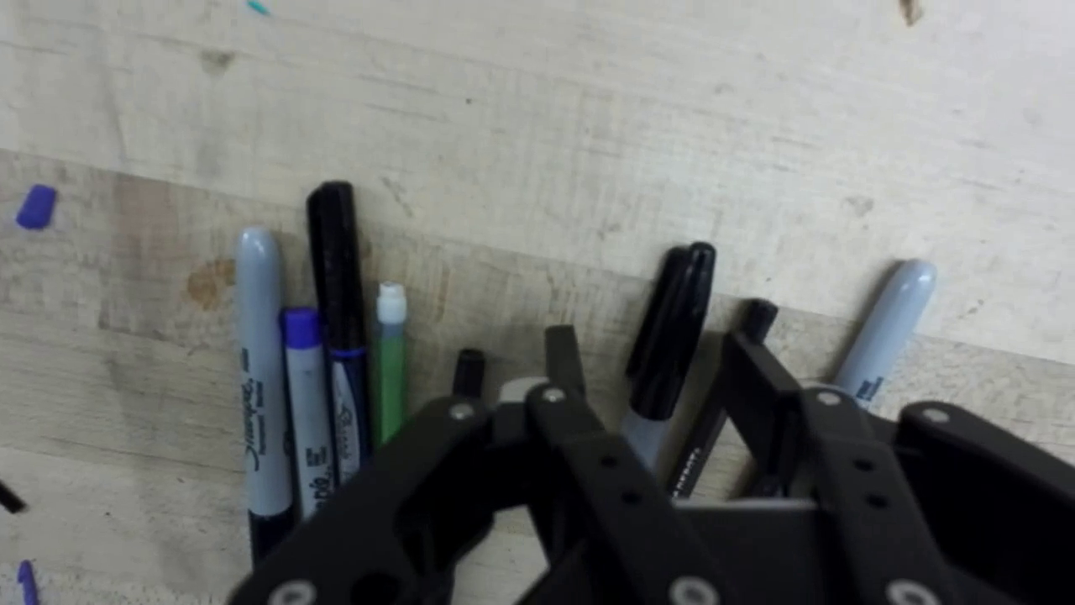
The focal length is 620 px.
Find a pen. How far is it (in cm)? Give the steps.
Position in the image: (259, 253)
Endpoints: (242, 396), (284, 394)
Size in pixels = sqrt((284 - 242)**2 + (396 - 394)**2) = 42 px
Physical size ~ 1.1 cm
Depth = focal length * physical size / size in pixels = 620 * 1.1 / 42 = 16.2 cm
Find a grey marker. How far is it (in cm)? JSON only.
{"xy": [890, 324], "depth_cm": 16.8}
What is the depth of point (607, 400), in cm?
18.4
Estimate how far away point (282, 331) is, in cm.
17.0
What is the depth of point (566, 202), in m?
0.165
